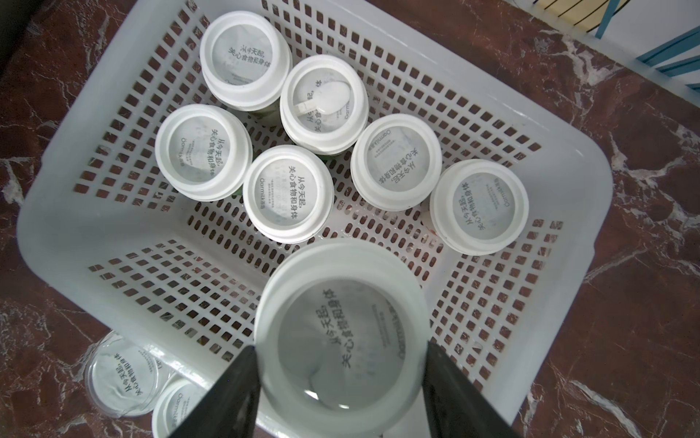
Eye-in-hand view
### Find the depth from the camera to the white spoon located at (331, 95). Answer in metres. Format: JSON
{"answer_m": 0.196}

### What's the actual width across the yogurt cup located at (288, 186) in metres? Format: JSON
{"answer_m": 0.068}

